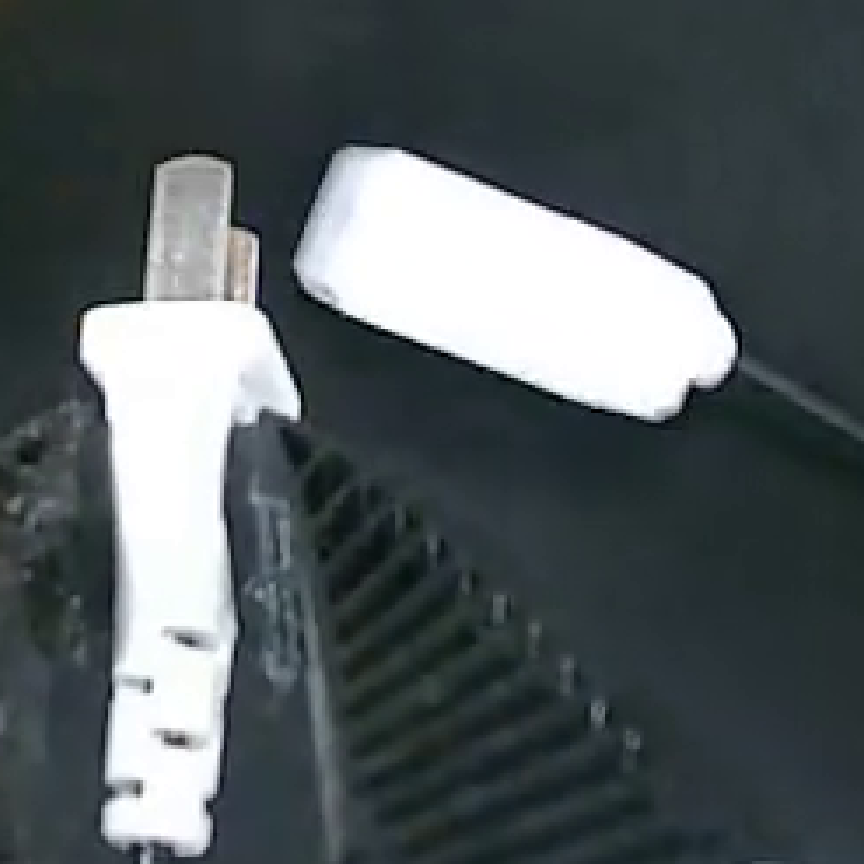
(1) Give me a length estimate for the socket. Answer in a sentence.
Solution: At its longest, the socket measures roughly 6 centimeters.
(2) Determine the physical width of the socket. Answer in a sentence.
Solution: A gripper closing on the socket needs an opening of about 2 centimeters.
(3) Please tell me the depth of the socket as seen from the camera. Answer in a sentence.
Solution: The socket lies at roughly 19 centimeters from the camera.
